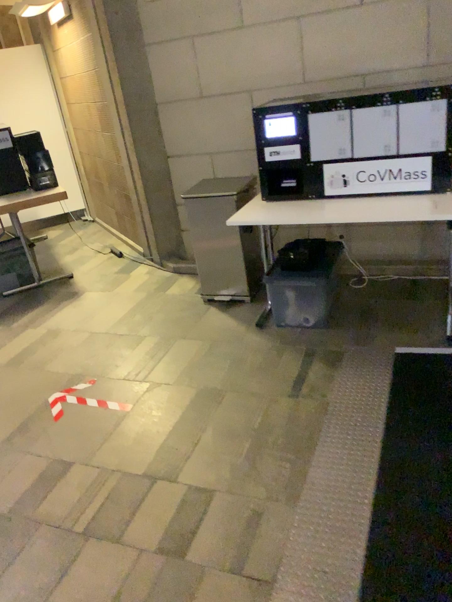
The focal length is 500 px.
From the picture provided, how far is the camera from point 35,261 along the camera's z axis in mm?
4660

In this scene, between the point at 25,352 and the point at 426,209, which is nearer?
the point at 426,209

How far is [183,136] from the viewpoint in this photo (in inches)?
151

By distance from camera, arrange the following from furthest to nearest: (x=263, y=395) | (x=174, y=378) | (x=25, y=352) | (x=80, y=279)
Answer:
(x=80, y=279) > (x=25, y=352) > (x=174, y=378) > (x=263, y=395)

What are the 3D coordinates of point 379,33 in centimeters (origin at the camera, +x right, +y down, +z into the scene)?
(95, -161, 307)

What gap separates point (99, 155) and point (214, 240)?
222 cm

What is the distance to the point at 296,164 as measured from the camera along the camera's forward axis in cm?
275

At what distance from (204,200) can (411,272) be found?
1.48m

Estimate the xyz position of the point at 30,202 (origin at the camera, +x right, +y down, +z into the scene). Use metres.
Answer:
(-1.56, -0.74, 3.99)

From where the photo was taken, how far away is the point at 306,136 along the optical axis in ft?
8.79

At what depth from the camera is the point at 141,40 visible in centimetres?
362

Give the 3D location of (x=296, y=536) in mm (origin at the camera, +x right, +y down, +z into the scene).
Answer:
(242, 815, 1677)

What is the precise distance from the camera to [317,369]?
2551 millimetres

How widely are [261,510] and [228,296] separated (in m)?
1.80

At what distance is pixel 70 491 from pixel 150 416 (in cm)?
51

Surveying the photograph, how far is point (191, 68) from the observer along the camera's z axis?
359 centimetres

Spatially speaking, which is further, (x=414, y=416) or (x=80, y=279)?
(x=80, y=279)

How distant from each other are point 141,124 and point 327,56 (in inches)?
58.1

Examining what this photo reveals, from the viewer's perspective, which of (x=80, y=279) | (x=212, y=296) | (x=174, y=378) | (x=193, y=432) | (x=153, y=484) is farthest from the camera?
(x=80, y=279)

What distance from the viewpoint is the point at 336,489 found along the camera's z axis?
182 centimetres

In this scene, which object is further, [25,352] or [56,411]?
[25,352]

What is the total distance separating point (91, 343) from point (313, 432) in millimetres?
1619

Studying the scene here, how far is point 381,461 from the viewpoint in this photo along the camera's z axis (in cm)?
190
